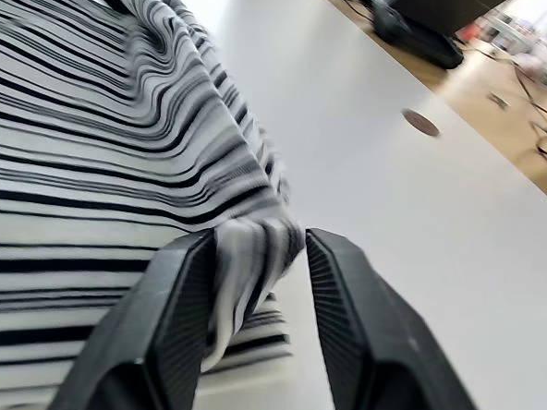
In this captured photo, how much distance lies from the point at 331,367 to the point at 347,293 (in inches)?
0.83

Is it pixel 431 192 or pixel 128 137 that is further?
pixel 431 192

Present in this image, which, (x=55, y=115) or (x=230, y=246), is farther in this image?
(x=55, y=115)

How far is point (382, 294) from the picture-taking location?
6.3 centimetres

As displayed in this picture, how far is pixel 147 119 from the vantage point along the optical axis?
0.528 feet

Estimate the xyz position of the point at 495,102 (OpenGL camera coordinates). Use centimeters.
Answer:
(43.0, 19.9, -56.2)

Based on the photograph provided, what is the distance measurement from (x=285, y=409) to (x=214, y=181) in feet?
0.310

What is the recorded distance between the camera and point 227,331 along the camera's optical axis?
92 mm

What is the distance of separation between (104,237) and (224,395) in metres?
0.073

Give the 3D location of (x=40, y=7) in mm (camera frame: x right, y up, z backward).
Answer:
(-155, 131, -184)

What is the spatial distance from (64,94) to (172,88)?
0.057 m

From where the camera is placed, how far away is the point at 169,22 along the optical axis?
0.191 meters

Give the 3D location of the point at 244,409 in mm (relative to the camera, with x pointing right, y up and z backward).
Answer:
(-10, -68, -90)

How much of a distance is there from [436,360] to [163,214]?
0.366 ft

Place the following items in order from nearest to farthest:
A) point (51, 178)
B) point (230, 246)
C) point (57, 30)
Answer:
point (230, 246), point (51, 178), point (57, 30)

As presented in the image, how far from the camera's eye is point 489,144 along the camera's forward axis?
365 millimetres

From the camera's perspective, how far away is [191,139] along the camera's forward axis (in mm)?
147

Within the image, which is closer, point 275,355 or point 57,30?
point 275,355

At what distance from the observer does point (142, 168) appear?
0.140m

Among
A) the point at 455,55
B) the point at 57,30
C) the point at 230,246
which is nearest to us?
the point at 230,246

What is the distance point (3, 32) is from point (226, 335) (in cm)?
21.2

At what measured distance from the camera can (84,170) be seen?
12.7 cm

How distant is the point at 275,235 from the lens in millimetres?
95
